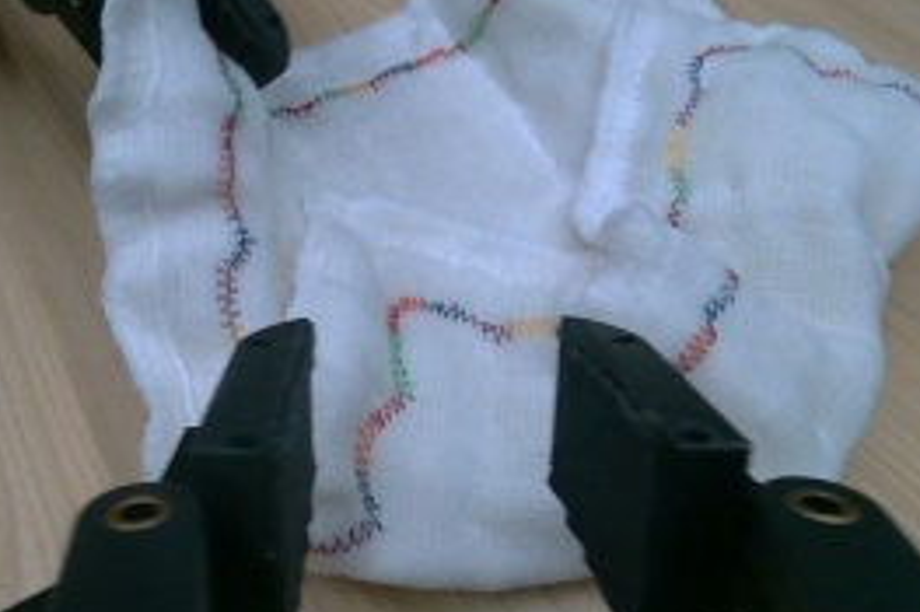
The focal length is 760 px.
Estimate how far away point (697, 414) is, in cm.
7.5
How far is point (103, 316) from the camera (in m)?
0.191
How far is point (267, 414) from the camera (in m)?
0.077
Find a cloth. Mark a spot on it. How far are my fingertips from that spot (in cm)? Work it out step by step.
Where the fingertips would meet: at (433, 369), depth ≈ 11.2 cm
Cloth: at (561, 148), depth ≈ 22.6 cm
Ahead = object depth − fingertip depth = 22.6 − 11.2 = 11.4 cm
Right of the fingertips ≈ 4.7 cm
Down from the fingertips ≈ -5.9 cm
Straight-line distance = √(ahead² + right² + down²) = √(11.4² + 4.7² + (-5.9)²) = 13.7 cm
